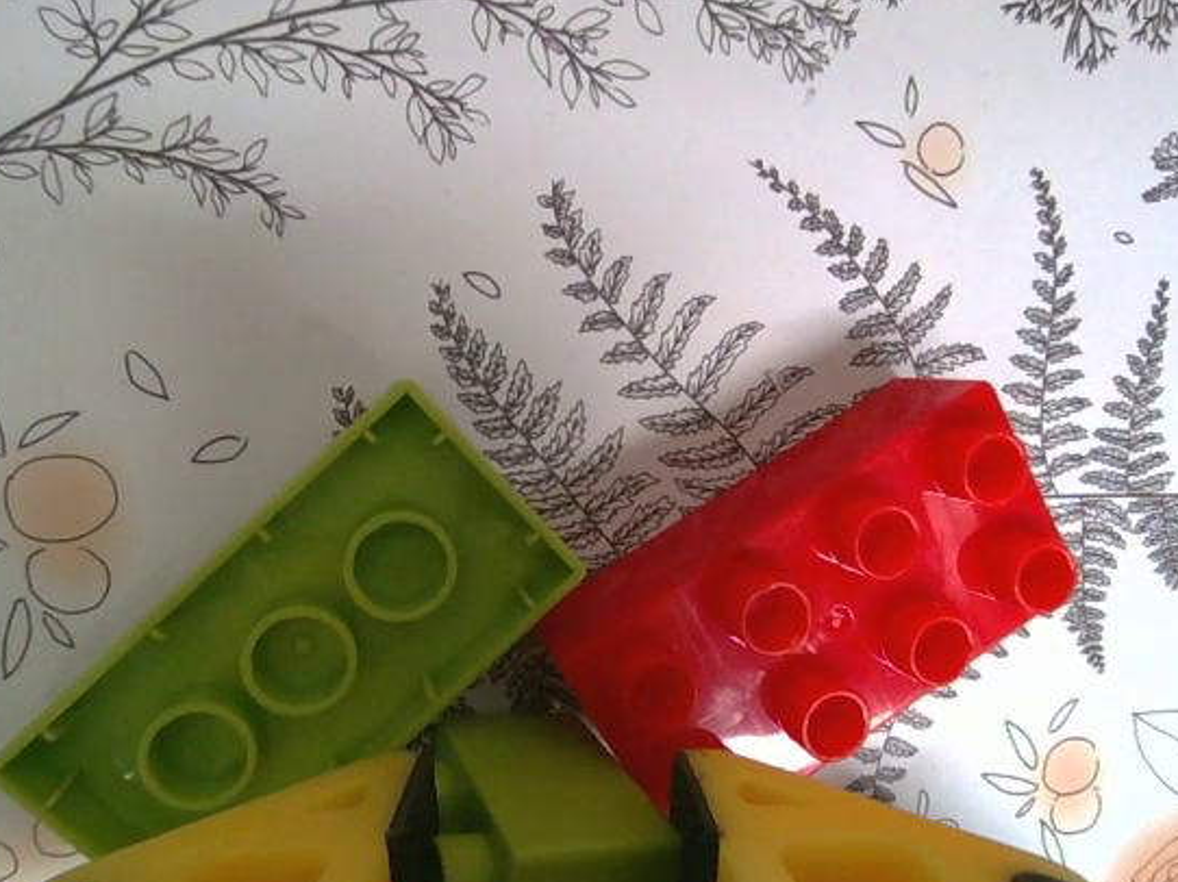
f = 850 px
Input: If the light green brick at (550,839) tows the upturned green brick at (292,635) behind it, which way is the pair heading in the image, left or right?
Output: Right.
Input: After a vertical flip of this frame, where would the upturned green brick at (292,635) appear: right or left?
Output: Left.
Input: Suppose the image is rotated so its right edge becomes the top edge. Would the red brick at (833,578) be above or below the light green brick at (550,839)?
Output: Above.
